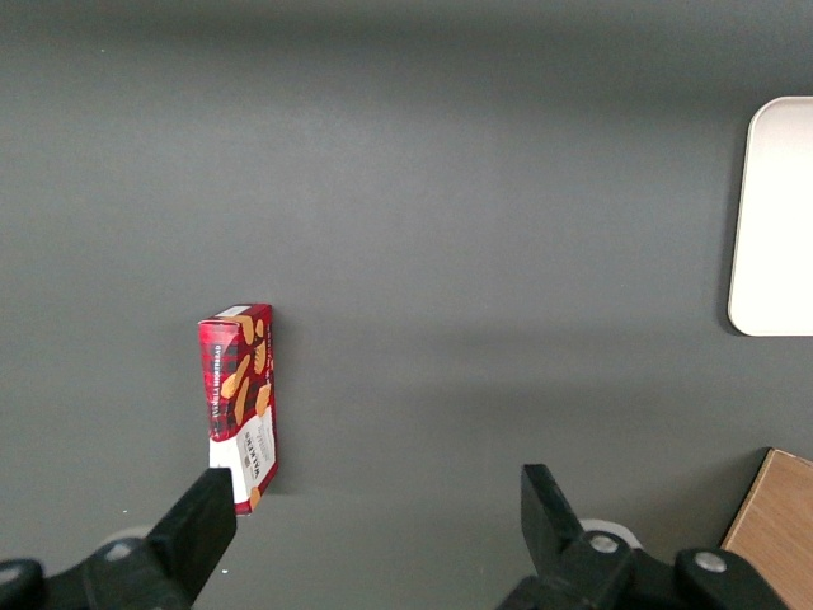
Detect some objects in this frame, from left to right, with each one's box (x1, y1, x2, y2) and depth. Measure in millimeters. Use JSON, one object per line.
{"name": "red shortbread cookie box", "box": [198, 304, 278, 515], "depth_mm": 454}
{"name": "brown wooden block", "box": [722, 449, 813, 610], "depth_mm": 533}
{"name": "white rectangular tray", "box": [729, 97, 813, 336], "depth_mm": 548}

